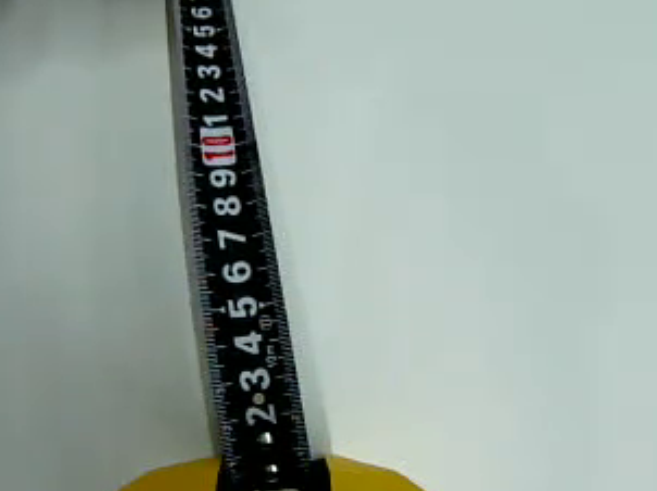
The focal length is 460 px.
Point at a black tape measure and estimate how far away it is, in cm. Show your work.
Location: (242, 326)
Edges: (188, 228), (269, 215)
Size in pixels = √((269 - 188)² + (228 - 215)²) = 82 px
Physical size ≈ 2.2 cm
Distance = focal length × physical size / size in pixels = 460 × 2.2 / 82 = 12.3 cm
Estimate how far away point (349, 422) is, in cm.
12.9
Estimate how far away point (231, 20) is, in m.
0.146
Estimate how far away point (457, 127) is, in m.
0.154
